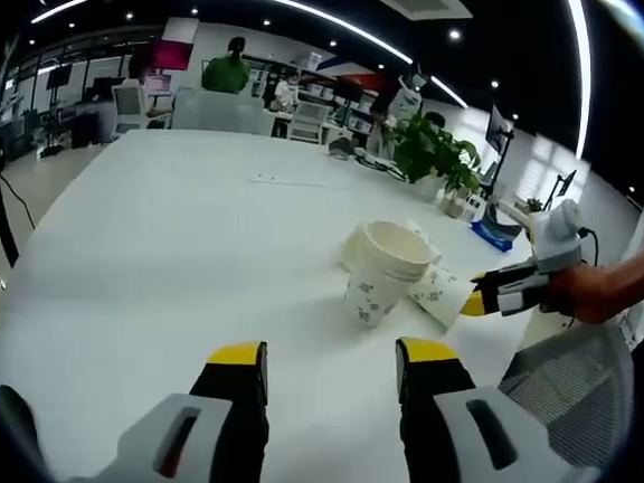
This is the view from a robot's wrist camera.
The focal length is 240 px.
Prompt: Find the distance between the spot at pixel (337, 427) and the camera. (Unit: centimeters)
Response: Around 14.8 cm

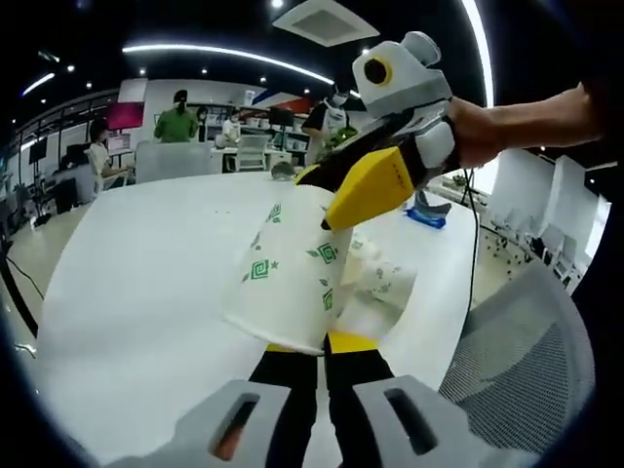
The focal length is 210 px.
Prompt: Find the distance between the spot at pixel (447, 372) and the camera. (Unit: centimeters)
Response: Around 20.8 cm

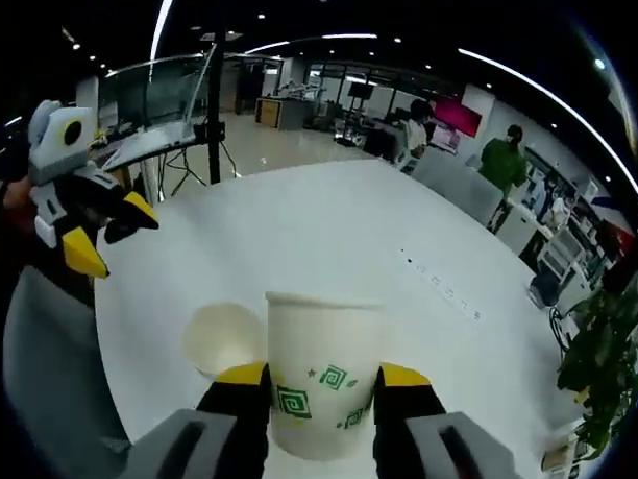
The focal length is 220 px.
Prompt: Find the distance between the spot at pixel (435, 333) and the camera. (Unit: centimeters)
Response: Around 31.9 cm

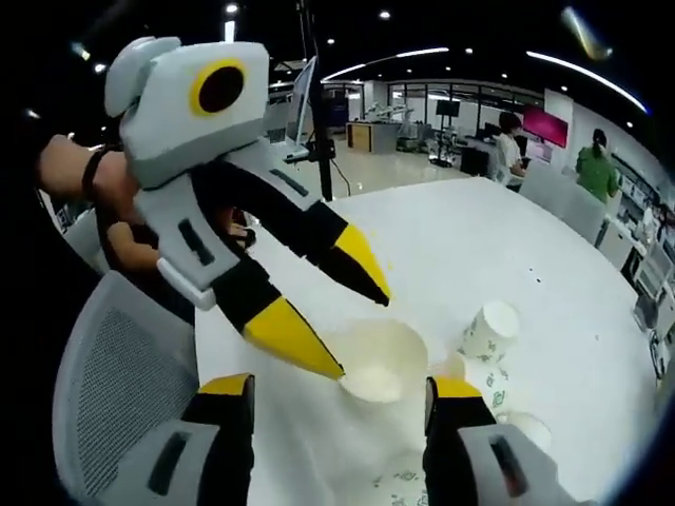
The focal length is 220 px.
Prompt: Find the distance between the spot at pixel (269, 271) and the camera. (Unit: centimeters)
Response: Around 38.5 cm

